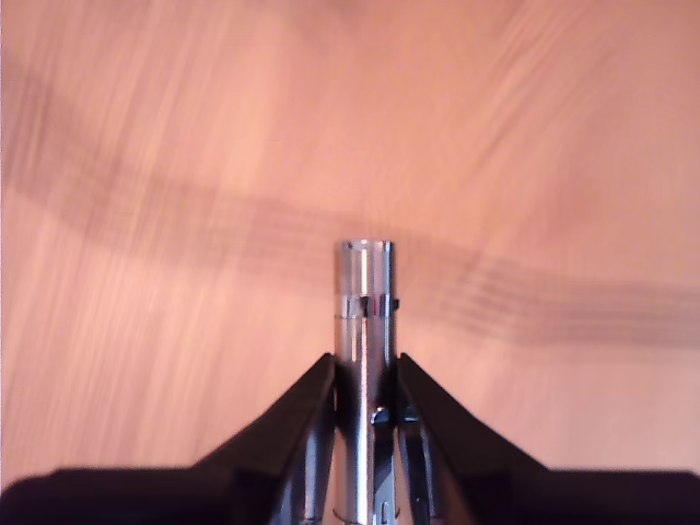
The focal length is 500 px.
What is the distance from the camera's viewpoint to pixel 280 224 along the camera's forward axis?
0.735ft

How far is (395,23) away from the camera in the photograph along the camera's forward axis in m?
0.27

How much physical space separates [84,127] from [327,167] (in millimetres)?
106

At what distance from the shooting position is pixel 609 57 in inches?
11.63

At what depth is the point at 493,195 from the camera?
25.3 cm

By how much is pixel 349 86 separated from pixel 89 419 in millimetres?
187

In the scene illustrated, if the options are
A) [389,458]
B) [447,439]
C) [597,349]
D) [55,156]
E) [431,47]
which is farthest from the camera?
[431,47]

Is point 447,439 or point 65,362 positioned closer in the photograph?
point 447,439

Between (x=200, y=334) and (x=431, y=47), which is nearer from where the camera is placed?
(x=200, y=334)

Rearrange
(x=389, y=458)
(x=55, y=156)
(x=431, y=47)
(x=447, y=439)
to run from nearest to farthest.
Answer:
(x=447, y=439) < (x=389, y=458) < (x=55, y=156) < (x=431, y=47)

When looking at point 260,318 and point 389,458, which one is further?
point 260,318

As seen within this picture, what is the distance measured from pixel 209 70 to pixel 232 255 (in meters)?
0.09

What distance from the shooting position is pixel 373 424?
0.373ft

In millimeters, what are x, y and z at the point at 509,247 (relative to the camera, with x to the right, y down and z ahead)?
(76, -7, 247)

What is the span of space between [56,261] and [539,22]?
0.918 feet

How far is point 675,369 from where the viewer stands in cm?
24.8

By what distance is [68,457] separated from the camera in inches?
7.19

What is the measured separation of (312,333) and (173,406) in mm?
61

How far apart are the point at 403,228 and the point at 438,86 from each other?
83mm

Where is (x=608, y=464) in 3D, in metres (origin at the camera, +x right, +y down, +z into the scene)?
(0.114, 0.091, 0.226)

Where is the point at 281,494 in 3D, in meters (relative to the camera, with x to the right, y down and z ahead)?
(-0.011, 0.035, 0.075)

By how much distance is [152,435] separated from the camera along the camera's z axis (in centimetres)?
19.1

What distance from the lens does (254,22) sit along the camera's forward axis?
24.6cm
